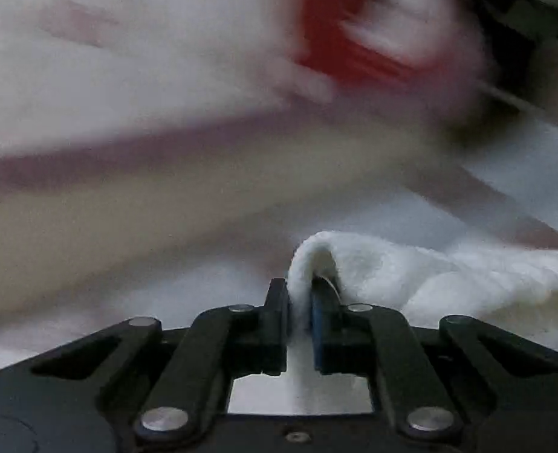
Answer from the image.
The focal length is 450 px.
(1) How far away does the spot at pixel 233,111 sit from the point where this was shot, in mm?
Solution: 442 mm.
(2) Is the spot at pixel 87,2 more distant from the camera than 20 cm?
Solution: Yes.
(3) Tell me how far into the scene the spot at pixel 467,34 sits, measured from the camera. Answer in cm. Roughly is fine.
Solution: 46 cm.
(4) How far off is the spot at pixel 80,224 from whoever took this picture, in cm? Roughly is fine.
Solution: 47 cm.
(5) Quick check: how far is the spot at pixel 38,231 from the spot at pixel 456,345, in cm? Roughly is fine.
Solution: 49 cm.
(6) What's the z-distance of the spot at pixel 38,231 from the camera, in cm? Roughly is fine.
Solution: 46 cm.
